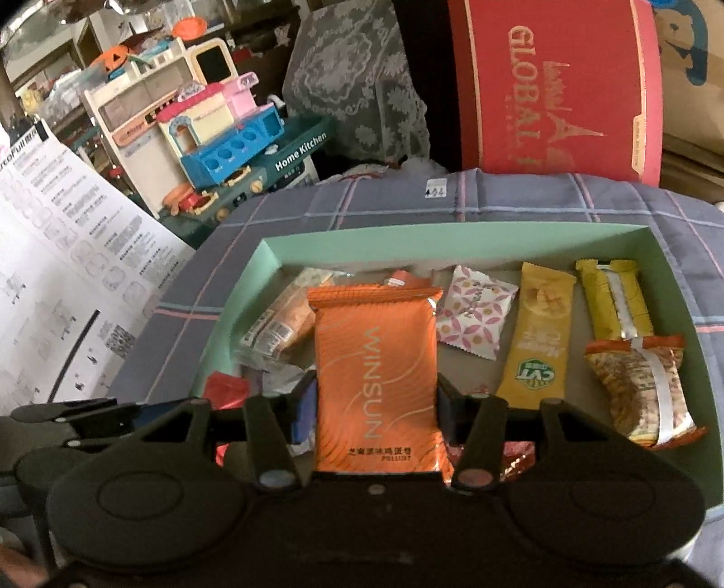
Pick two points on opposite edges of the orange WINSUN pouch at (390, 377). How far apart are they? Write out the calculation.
True size ≈ 4.7 cm
Endpoints: (316, 380), (437, 376)
Size in pixels = √((437 - 316)² + (380 - 376)²) = 121 px
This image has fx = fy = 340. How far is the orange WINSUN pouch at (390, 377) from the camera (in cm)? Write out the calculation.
Distance from the camera = focal length · true size / size in pixels = 340 · 4.7 / 121 = 13.2 cm
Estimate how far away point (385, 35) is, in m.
0.69
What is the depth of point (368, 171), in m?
0.79
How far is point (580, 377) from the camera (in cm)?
21.5
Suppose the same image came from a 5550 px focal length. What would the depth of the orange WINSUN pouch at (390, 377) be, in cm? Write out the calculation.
Distance from the camera = focal length · true size / size in pixels = 5550 · 4.7 / 121 = 215.6 cm
